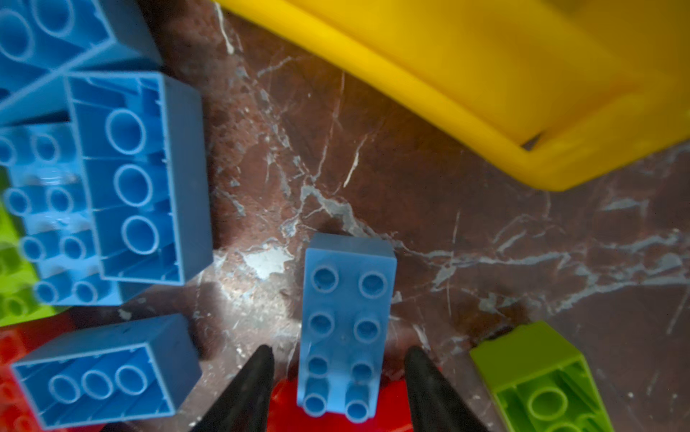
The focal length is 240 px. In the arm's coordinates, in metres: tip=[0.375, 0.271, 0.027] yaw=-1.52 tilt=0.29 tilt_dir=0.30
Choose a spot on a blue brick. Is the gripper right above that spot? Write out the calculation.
Blue brick: at (349, 307)
Going straight down, the gripper lands at: (338, 355)
Offset right in the image ≈ 0.005 m
Offset up in the image ≈ 0.023 m
Image right, in the arm's axes = (cos(yaw), sin(yaw)) = (cos(-1.52), sin(-1.52)) = (0.051, -0.999)
Image up, in the arm's axes = (-sin(yaw), cos(yaw)) = (0.999, 0.051)
Move = offset right × image right + offset up × image up = 0.005 × (0.051, -0.999) + 0.023 × (0.999, 0.051) = (0.023, -0.004) m
Goal = tip + move = (0.375, 0.271) + (0.023, -0.004) = (0.398, 0.267) m
Distance to move = √(0.023² + (-0.004)²) = 0.023 m
Lined up (within 0.02 m)? 0.023 ≥ 0.02, so no
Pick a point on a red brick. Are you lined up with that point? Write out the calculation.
Red brick: at (284, 408)
Going straight down, the gripper lands at: (338, 355)
Offset right in the image ≈ -0.023 m
Offset up in the image ≈ -0.028 m
Image right, in the arm's axes = (cos(yaw), sin(yaw)) = (cos(-1.52), sin(-1.52)) = (0.051, -0.999)
Image up, in the arm's axes = (-sin(yaw), cos(yaw)) = (0.999, 0.051)
Move = offset right × image right + offset up × image up = -0.023 × (0.051, -0.999) + (-0.028) × (0.999, 0.051) = (-0.029, 0.022) m
Goal = tip + move = (0.375, 0.271) + (-0.029, 0.022) = (0.346, 0.293) m
Distance to move = √((-0.029)² + 0.022²) = 0.036 m
Lined up (within 0.02 m)? 0.036 ≥ 0.02, so no
